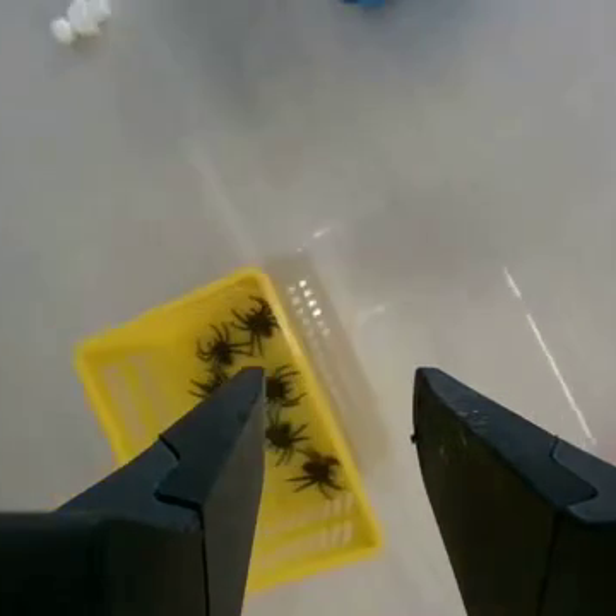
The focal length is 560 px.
Operator question: is the yellow basket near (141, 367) on the right of the gripper?
Answer:
no
Please estimate how far the yellow basket lies ahead of the gripper tips along its pointing axis. I need it in mm.
Answer:
194 mm from the fingertips.
